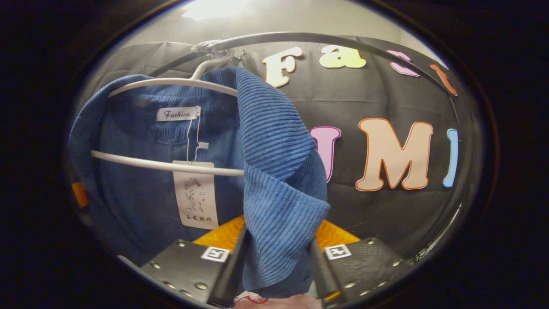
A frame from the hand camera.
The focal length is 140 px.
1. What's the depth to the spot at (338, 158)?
The spot at (338, 158) sits about 47.1 cm away.
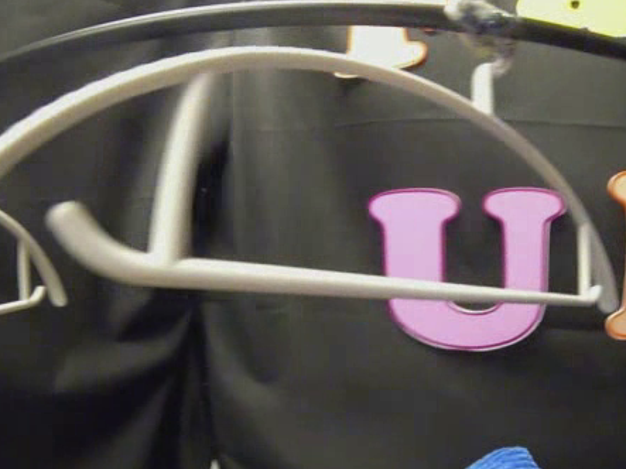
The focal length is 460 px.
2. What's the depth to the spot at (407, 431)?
The spot at (407, 431) sits about 69.6 cm away.
